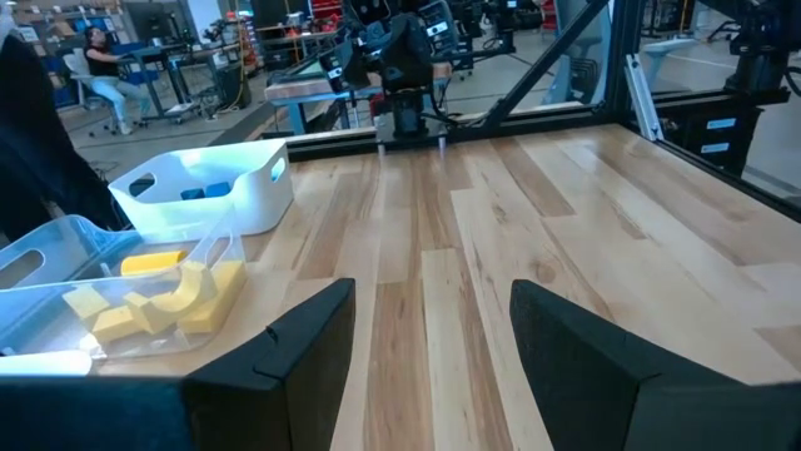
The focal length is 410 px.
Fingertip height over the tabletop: 16 cm
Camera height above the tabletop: 23 cm
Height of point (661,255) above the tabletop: 0 cm
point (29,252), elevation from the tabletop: 7 cm
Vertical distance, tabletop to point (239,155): 6 cm
